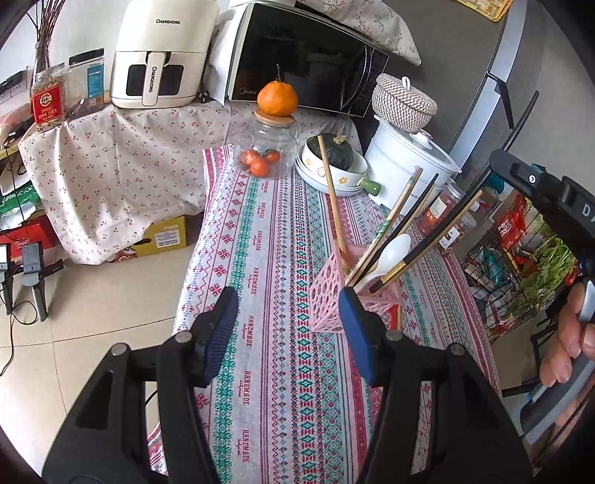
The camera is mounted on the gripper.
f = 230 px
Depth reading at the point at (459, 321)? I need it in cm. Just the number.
33.4
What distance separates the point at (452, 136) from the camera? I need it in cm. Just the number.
54.3
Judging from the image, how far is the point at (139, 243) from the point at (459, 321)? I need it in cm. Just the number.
79.3
